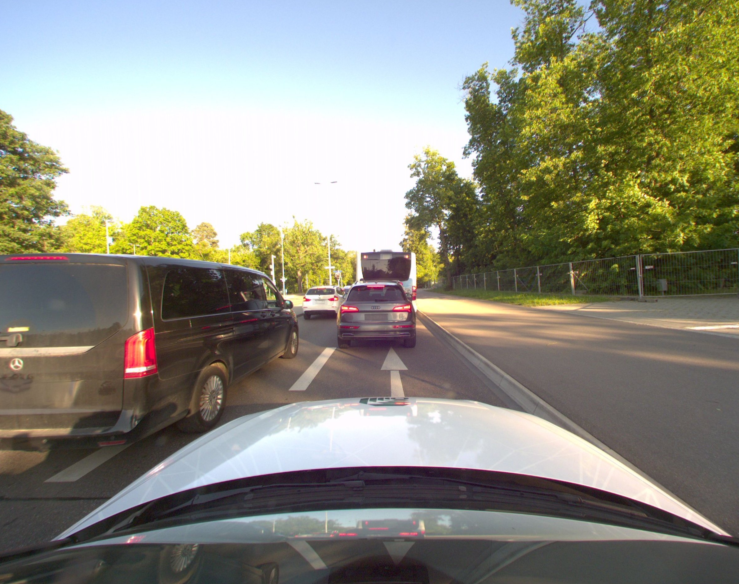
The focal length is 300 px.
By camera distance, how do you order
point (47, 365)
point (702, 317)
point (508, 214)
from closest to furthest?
point (47, 365)
point (702, 317)
point (508, 214)

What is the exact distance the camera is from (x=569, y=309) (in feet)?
37.3

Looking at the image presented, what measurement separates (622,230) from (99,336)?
64.8ft

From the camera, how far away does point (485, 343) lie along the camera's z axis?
258 inches

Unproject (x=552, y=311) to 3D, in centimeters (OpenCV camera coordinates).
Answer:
(699, 74, 1121)

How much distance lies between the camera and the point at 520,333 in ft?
24.1

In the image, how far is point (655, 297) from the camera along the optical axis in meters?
13.2

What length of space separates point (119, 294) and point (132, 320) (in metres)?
0.22

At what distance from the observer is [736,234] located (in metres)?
13.1

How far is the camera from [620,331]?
676 cm

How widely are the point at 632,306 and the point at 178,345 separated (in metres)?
14.2

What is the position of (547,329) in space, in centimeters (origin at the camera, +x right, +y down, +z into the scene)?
(467, 96, 772)

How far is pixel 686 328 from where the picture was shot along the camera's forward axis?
6.50m

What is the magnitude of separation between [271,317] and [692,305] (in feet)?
45.3

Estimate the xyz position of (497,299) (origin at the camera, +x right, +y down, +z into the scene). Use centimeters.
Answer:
(805, 47, 1851)

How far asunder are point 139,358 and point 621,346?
722 centimetres

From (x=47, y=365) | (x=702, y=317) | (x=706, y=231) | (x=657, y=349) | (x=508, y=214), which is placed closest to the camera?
(x=47, y=365)

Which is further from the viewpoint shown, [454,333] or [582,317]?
[582,317]

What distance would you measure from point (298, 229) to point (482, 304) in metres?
54.9

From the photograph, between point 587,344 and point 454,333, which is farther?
point 454,333

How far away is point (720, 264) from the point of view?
15.3 metres

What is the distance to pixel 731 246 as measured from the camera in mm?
12096
